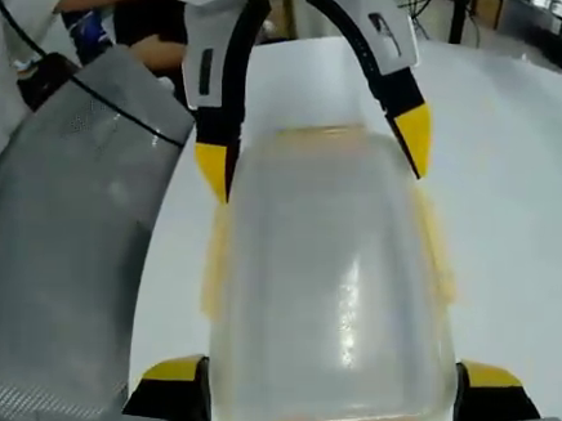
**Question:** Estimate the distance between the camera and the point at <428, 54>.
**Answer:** 401 mm.

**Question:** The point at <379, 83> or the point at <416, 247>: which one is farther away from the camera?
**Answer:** The point at <416, 247> is deeper.

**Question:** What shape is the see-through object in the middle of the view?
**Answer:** Roughly rectangular with rounded corners

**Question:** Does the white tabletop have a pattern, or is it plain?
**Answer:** It's plain

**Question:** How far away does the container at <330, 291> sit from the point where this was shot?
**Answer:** 156 mm, roughly.

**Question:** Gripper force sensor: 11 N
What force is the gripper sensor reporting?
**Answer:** The gripper force sensor reads 11 N.

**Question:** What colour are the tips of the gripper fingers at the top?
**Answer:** Yellow and black

